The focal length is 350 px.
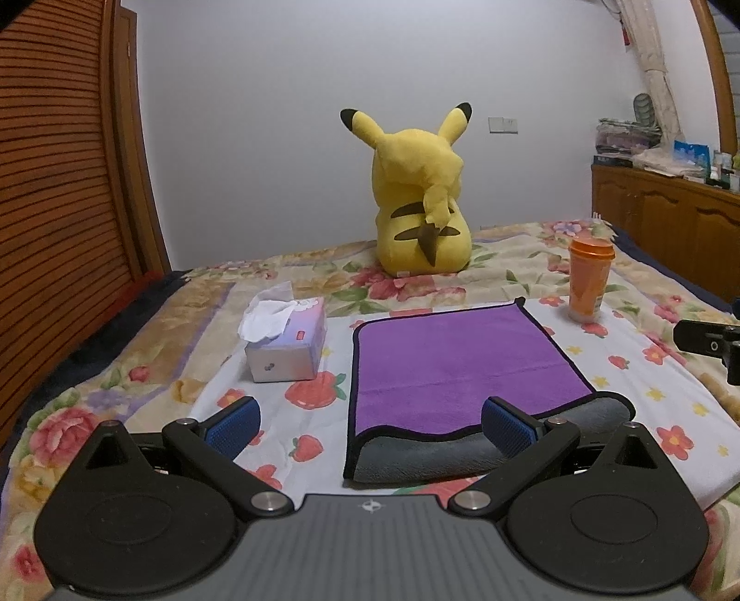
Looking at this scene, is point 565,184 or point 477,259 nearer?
point 477,259

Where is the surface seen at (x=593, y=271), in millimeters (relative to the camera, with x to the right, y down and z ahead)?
(344, -75, 457)

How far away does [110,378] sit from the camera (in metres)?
0.449

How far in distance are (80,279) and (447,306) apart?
81.0 cm

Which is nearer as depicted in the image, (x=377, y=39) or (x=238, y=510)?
(x=238, y=510)

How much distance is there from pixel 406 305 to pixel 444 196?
26.0 centimetres

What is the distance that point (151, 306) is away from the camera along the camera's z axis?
70.1cm

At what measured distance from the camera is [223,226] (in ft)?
5.607

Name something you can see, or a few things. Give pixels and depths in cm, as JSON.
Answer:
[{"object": "purple towel", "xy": [463, 365], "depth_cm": 43.6}, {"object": "yellow Pikachu plush", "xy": [419, 208], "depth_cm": 75.5}, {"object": "orange lidded cup", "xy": [588, 280], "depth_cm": 46.8}, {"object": "grey underside", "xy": [416, 458], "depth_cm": 28.7}, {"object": "tissue box", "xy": [285, 345], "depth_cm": 42.9}, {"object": "flowered bedspread", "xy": [139, 370], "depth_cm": 48.8}]

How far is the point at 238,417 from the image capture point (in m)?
0.118

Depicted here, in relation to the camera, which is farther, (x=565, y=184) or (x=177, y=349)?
(x=565, y=184)

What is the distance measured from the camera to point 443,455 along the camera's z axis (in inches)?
11.39

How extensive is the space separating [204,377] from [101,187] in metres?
0.617

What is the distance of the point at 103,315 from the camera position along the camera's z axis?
0.632 meters

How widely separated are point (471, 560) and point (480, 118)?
6.276 ft

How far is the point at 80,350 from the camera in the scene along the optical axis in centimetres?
49.6

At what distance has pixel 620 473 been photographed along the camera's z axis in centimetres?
5.8

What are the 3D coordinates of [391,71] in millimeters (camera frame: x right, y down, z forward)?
(90, -1243, 1399)
